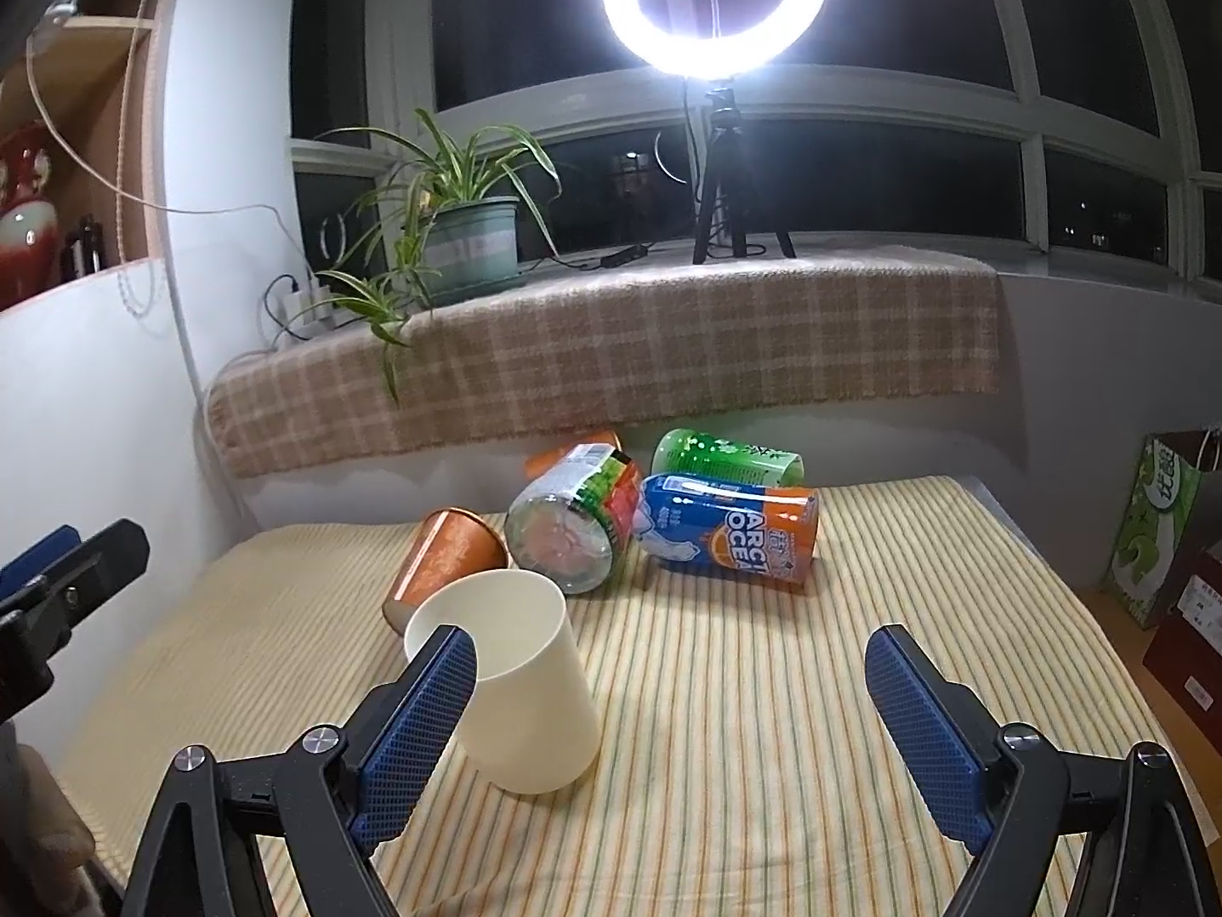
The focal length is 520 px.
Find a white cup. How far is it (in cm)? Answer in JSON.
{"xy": [531, 720], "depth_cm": 19.2}
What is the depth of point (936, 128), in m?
0.946
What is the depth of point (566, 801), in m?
0.214
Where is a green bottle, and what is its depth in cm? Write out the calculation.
Position in the image: (687, 451)
Endpoints: (656, 450), (802, 467)
Span in the image = √((802 - 656)² + (467 - 450)²) = 147 px
Physical span ≈ 11.8 cm
Depth = focal length · physical span / span in the image = 520 · 11.8 / 147 = 41.7 cm
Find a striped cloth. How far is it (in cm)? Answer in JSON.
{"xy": [748, 857], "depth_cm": 17.9}
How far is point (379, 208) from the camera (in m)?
0.970
